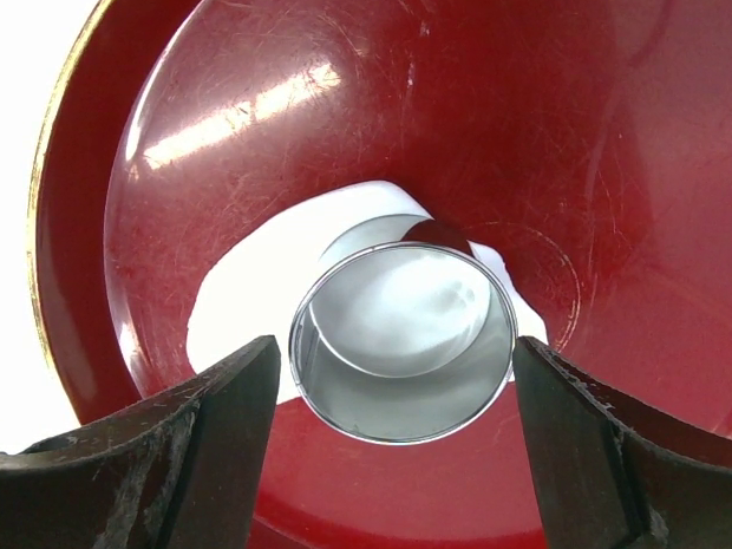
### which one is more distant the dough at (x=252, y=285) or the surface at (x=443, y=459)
The surface at (x=443, y=459)

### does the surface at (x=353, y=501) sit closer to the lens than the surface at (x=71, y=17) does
No

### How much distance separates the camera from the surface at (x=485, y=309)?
Around 6.9in

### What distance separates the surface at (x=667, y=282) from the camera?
Around 7.4in

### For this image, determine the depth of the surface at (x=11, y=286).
Around 7.7in

